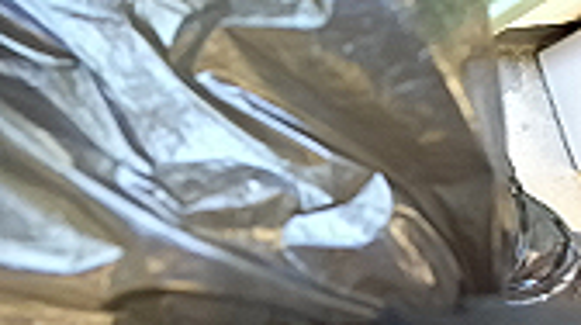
Is the spot at pixel (39, 188) in excess of 9.3 cm from the lens?
yes
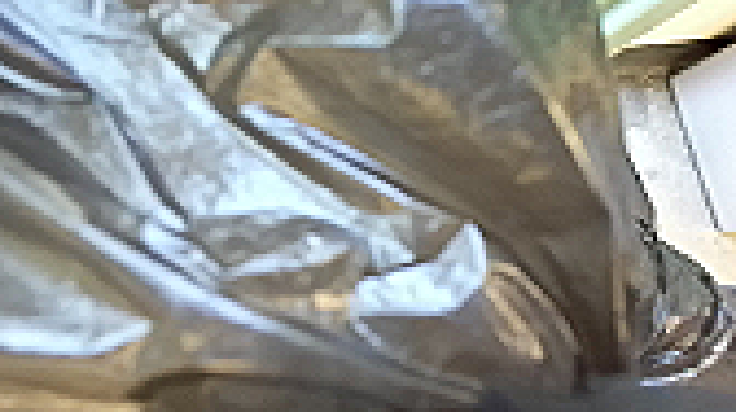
Is the spot at pixel (15, 392) in excess of 5 cm from the lens?
yes
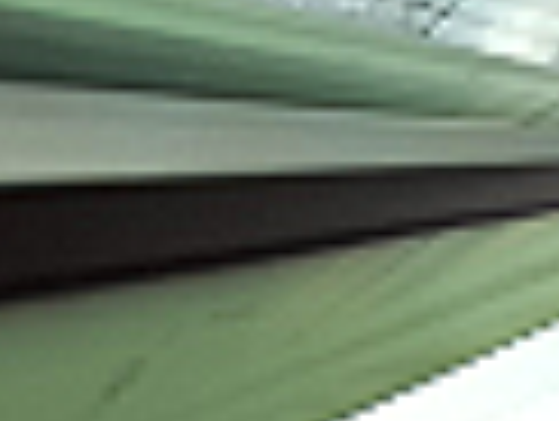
Is the spot at pixel (169, 160) in excess of 10 cm from the lens?
yes
